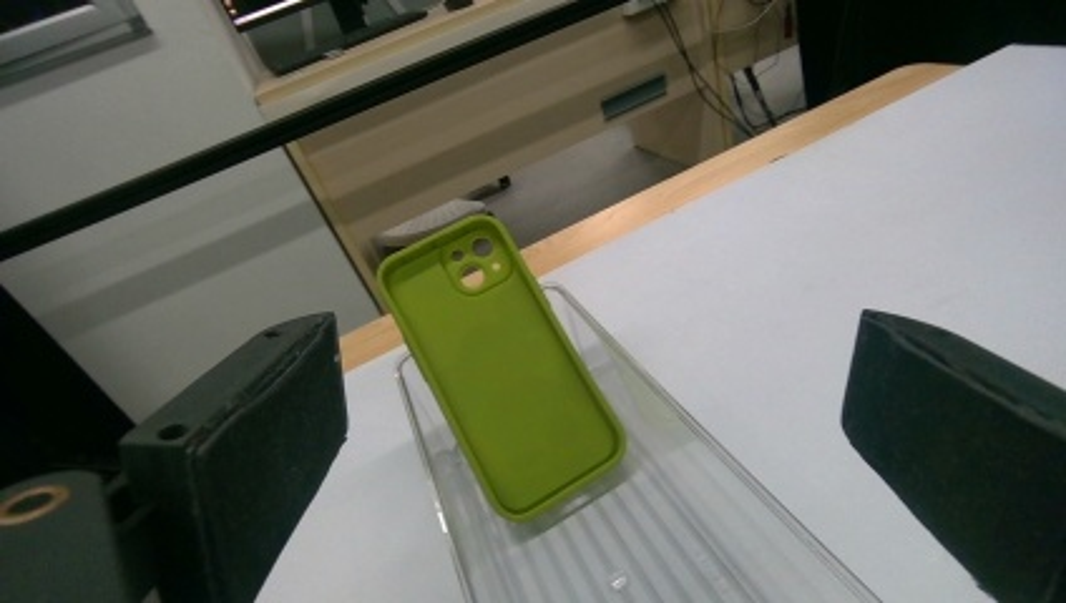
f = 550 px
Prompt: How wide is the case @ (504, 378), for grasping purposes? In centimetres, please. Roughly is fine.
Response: Looks like 7cm.

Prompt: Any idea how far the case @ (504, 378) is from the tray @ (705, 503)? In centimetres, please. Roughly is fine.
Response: It's about 11cm.

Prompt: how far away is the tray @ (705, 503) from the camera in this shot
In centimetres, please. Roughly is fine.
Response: Roughly 25cm from the viewpoint.

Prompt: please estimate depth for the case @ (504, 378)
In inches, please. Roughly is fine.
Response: Somewhere near 11in.

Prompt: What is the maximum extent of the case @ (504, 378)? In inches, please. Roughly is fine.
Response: Looks like 6in.

